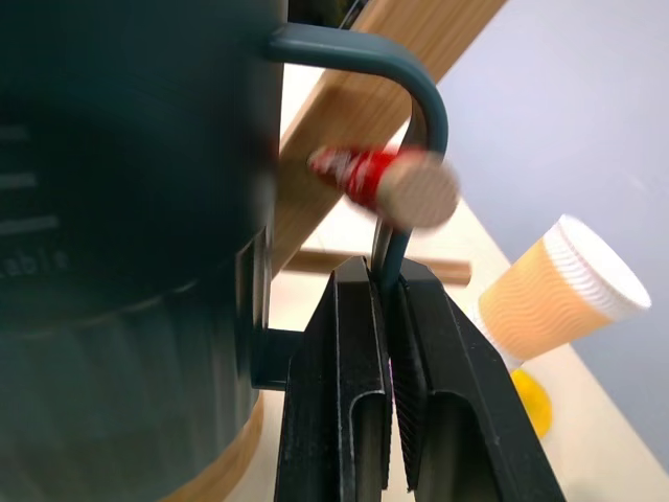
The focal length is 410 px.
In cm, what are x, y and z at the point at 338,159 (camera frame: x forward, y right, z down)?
(7.4, 0.2, -1.6)

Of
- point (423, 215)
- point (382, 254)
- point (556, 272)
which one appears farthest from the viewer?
point (556, 272)

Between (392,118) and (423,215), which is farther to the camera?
(392,118)

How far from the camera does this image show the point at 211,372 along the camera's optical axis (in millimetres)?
83

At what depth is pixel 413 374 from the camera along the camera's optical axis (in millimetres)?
63

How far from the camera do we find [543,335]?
25.9 centimetres

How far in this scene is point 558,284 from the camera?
231 millimetres

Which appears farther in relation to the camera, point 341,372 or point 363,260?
point 363,260

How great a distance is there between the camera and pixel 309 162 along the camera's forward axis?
10.1 cm

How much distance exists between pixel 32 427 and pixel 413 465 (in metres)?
0.066

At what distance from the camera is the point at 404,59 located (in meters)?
0.060

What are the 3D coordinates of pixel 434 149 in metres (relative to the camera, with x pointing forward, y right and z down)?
(0.065, 0.017, -0.016)

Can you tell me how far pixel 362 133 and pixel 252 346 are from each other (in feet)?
0.186

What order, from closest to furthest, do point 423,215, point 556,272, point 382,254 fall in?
point 423,215 → point 382,254 → point 556,272

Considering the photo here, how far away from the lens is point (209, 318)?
0.075 metres

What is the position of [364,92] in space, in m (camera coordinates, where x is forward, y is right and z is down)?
(0.094, 0.008, -0.036)

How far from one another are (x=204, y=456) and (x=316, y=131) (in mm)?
82

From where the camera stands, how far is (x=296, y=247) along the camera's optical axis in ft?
0.400

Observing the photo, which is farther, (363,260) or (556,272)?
(556,272)

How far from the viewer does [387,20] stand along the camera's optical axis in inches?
3.54

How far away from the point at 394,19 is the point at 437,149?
42 millimetres

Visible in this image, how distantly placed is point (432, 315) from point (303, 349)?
2.2 centimetres

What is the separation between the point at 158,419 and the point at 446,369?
0.184ft
